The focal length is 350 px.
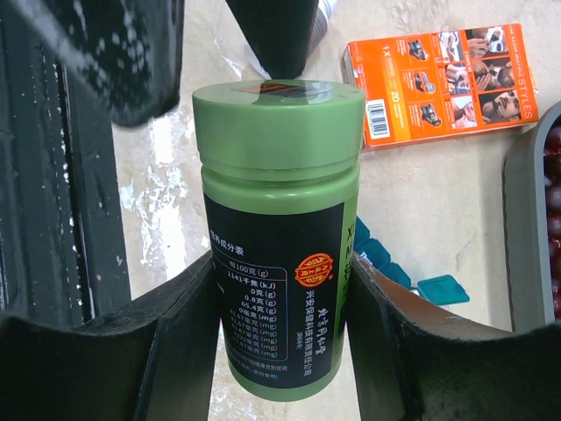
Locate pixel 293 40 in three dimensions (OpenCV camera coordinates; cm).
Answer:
(0.2, -6.2, 12.1)

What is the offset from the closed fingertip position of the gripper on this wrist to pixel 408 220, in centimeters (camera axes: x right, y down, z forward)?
(11.9, -1.3, 18.6)

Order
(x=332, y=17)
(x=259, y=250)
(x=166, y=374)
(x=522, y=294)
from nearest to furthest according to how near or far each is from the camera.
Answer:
(x=166, y=374), (x=259, y=250), (x=522, y=294), (x=332, y=17)

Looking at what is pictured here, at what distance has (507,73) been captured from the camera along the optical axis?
0.326 metres

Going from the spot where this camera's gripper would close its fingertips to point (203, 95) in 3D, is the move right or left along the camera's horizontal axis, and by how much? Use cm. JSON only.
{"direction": "left", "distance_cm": 2.1}

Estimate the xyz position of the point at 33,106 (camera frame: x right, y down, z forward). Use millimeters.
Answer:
(-227, -98, 304)

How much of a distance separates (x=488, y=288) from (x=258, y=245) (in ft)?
1.074

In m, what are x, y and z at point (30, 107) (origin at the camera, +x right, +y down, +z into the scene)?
(-0.229, -0.097, 0.304)

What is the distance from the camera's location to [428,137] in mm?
316

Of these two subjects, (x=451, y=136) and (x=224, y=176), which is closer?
(x=224, y=176)

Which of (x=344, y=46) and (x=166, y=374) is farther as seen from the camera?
(x=344, y=46)

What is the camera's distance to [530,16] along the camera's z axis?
36.0 cm

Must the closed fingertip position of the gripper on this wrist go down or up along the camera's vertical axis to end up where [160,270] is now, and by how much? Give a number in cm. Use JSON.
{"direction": "down", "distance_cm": 3.2}

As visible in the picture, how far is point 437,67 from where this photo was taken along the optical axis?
12.61 inches

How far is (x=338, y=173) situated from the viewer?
3.62 inches

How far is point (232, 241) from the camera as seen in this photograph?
0.099 m

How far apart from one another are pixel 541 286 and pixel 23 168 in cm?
45.2

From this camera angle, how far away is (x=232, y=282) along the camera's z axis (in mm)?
107

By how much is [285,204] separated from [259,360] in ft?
0.197

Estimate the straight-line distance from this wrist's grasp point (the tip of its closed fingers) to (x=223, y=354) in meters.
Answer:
0.206

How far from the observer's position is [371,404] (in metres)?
0.101

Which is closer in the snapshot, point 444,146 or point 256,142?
point 256,142

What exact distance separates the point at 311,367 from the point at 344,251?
4.6 cm

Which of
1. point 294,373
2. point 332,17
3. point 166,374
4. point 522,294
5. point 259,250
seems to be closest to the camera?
point 166,374

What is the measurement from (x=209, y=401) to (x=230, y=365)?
0.019 m

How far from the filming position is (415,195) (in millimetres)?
338

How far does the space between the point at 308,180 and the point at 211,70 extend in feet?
0.922
